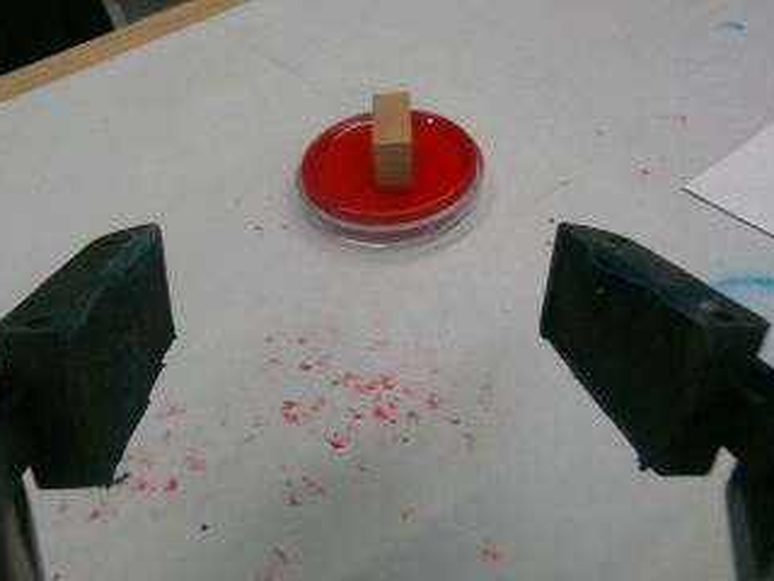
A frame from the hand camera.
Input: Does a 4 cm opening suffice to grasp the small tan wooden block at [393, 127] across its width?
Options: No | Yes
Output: Yes
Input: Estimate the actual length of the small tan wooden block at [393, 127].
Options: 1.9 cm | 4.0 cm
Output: 4.0 cm
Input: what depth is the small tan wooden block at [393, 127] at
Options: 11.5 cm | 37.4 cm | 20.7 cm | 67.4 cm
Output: 20.7 cm
